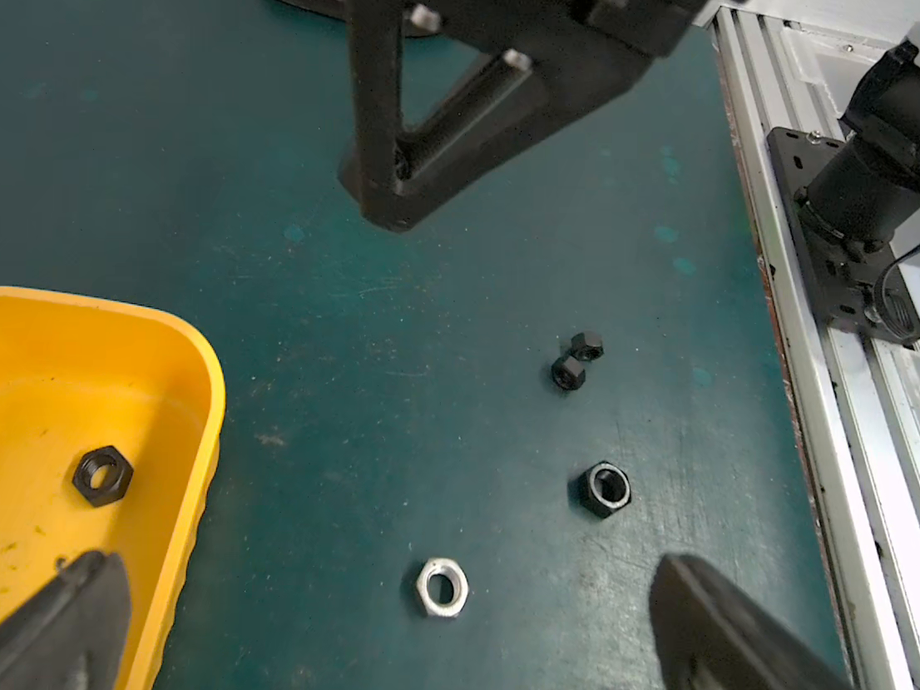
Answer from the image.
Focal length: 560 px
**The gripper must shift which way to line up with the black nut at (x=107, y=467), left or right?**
left

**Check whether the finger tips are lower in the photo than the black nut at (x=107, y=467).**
yes

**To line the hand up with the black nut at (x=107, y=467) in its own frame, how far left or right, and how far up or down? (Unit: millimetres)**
left 146mm, down 128mm

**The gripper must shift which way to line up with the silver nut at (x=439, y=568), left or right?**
right

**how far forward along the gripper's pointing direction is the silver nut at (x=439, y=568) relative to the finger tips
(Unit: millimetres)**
118mm

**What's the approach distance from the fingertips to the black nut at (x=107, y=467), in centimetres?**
15.3cm

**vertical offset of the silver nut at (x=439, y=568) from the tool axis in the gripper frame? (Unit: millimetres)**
down 155mm

